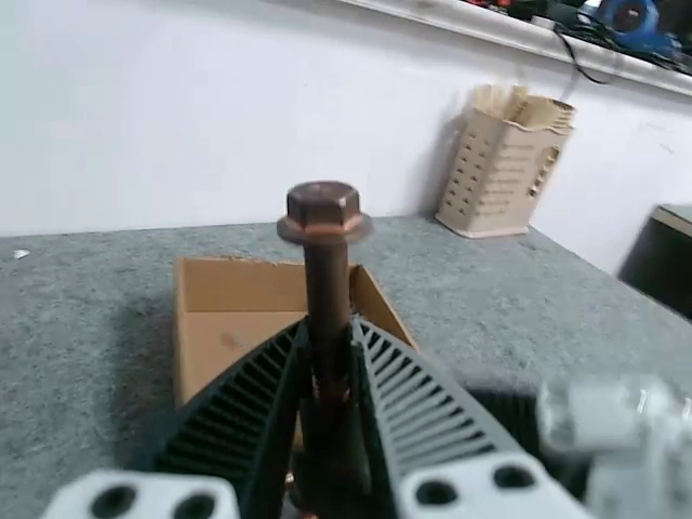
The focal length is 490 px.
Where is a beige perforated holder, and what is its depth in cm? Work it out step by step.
Location: (515, 135)
Opposite edges: (485, 235), (527, 96)
Apparent size = √((527 - 485)² + (235 - 96)²) = 145 px
True size ≈ 19.8 cm
Depth = focal length · true size / apparent size = 490 · 19.8 / 145 = 66.9 cm
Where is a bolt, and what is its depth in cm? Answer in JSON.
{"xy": [325, 221], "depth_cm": 10.6}
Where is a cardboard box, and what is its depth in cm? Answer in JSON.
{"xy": [234, 302], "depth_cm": 39.4}
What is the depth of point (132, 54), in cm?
40.1
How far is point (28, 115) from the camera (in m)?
0.382
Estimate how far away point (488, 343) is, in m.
0.450
